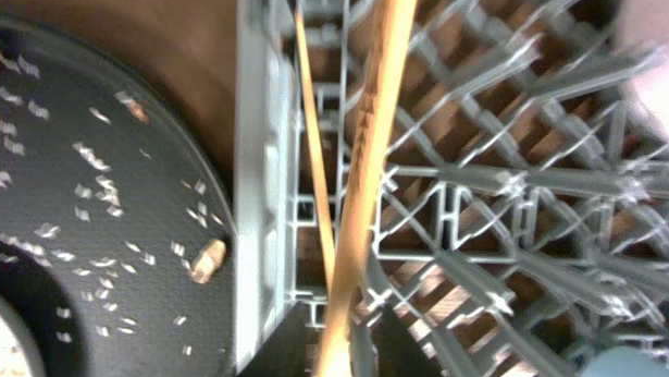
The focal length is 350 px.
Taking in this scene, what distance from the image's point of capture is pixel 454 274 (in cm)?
19.8

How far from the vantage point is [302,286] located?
0.233m

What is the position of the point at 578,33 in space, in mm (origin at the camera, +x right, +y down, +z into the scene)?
(154, -98, 220)

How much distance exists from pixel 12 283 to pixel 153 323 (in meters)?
0.099

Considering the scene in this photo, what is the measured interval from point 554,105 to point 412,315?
0.166 m

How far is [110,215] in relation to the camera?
0.778 feet

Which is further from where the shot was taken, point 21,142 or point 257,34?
point 21,142

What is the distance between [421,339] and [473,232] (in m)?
0.081

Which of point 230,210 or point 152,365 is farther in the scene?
point 152,365

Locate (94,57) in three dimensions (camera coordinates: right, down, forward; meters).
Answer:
(-0.150, -0.082, 0.219)

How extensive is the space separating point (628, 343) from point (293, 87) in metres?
0.270

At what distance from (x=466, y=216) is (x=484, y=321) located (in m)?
0.077

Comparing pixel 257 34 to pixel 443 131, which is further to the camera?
pixel 443 131

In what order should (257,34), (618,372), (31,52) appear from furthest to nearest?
(31,52)
(618,372)
(257,34)

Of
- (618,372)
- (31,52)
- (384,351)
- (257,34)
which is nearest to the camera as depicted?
(384,351)

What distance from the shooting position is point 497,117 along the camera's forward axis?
227mm

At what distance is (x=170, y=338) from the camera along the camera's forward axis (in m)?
0.244

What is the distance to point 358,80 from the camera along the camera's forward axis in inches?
8.70

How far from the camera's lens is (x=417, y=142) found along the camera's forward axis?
8.76 inches

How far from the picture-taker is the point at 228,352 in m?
0.245

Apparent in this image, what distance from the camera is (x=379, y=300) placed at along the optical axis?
0.160 metres

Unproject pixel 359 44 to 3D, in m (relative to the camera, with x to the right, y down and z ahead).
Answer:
(0.016, -0.090, 0.219)

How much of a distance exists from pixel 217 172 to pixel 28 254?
14.5 centimetres
